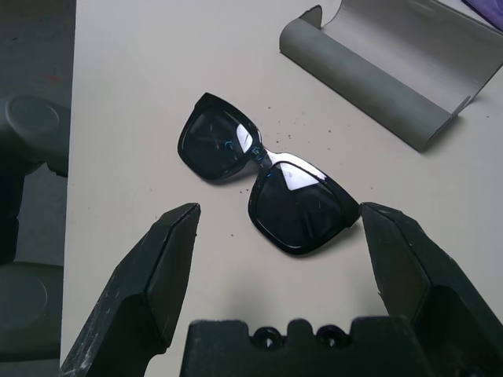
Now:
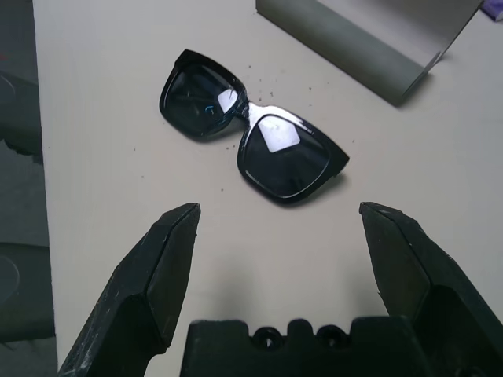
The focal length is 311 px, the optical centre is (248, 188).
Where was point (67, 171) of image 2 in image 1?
[86, 210]
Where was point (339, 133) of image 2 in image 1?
[356, 180]
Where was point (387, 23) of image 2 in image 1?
[415, 63]
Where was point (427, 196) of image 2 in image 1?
[451, 252]
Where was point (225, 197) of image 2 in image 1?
[235, 243]
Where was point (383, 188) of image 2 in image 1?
hidden
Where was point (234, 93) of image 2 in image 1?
[249, 138]
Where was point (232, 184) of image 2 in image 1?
[242, 230]
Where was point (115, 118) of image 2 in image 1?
[136, 159]
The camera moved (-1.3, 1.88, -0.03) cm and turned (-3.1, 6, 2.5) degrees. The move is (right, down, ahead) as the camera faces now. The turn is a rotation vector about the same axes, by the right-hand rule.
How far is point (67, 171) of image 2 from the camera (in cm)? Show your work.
Match in image 1: (86, 210)
Lens distortion: small
Without the rotation = (86, 210) rotated by (3.1, -6, -2.5) degrees = (43, 202)
Disparity in y = 202 - 171 = 31 px
Pixels from centre = 202 - 188 = 14 px
Depth = (focal length · move down - pixels from centre · move ahead) / disparity = (311 · 1.88 - 14 · (-0.03)) / 31 = (584.68 - (-0.42)) / 31 = 585.1 / 31 = 18.9 cm
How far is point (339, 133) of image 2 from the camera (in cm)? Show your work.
Match in image 1: (356, 180)
Lens distortion: small
Without the rotation = (356, 180) rotated by (3.1, -6, -2.5) degrees = (320, 160)
Disparity in y = 160 - 133 = 27 px
Pixels from centre = 160 - 188 = -28 px
Depth = (focal length · move down - pixels from centre · move ahead) / disparity = (311 · 1.88 - (-28) · (-0.03)) / 27 = (584.68 - 0.84) / 27 = 583.84 / 27 = 21.6 cm
